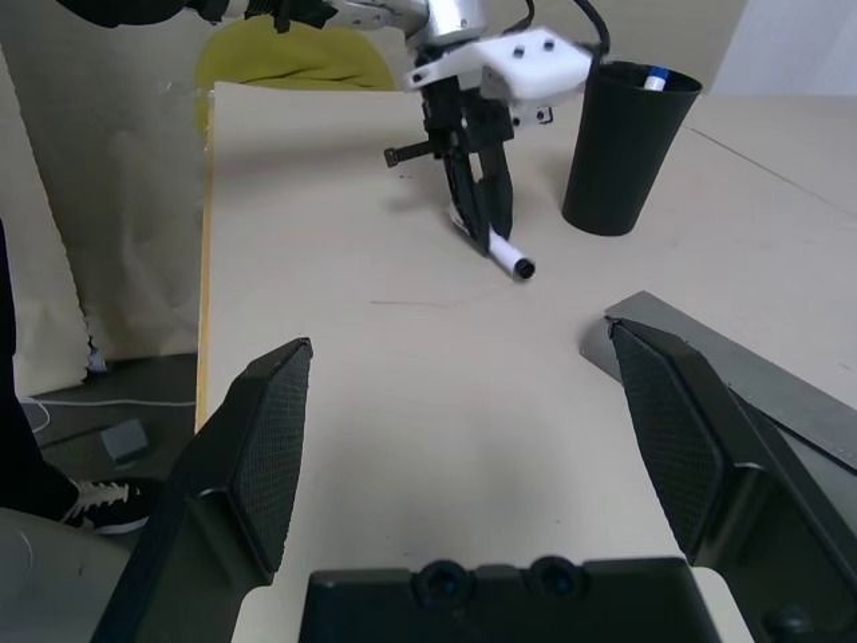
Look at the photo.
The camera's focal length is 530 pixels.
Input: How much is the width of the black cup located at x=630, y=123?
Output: I'd say 2.7 inches.
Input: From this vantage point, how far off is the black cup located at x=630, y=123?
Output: Somewhere near 14.7 inches.
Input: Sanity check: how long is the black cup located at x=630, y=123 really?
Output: Around 4.6 inches, longest side.
